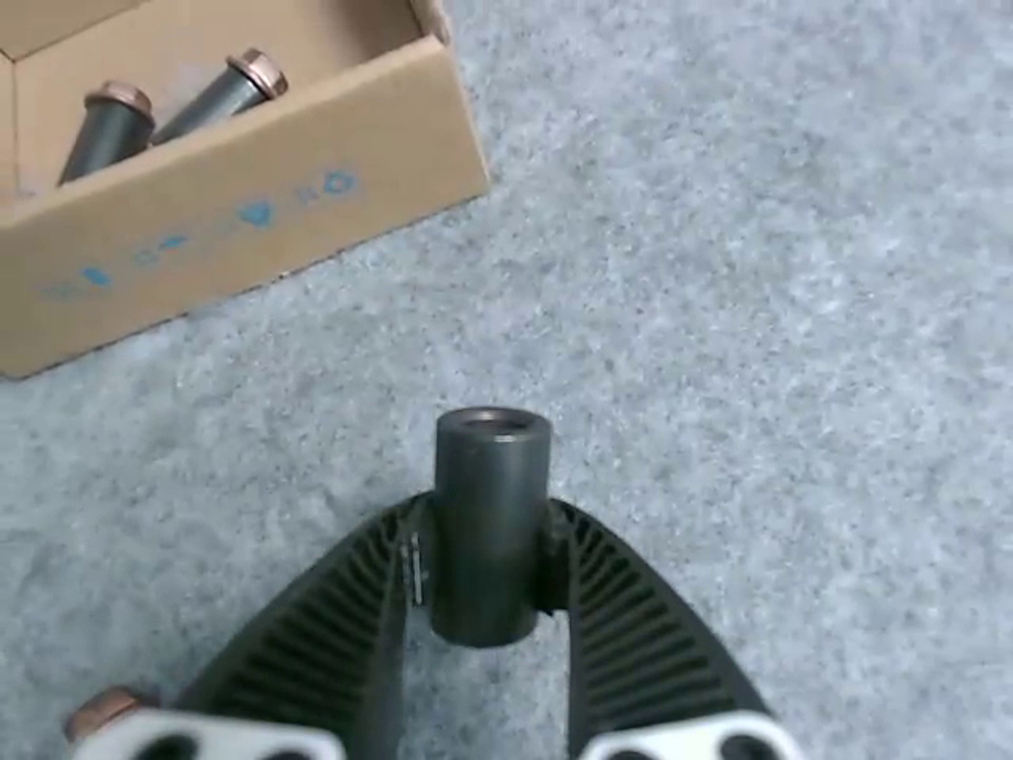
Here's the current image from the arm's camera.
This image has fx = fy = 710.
### Work out how long the dark sleeve is. (in cm) A rough figure will do.
Approximately 4cm

### Estimate the camera's range to the dark sleeve. (in cm) A rough figure will do.
Approximately 11cm

### Can you estimate how wide the dark sleeve actually is, in cm? A rough figure will do.
Approximately 2cm

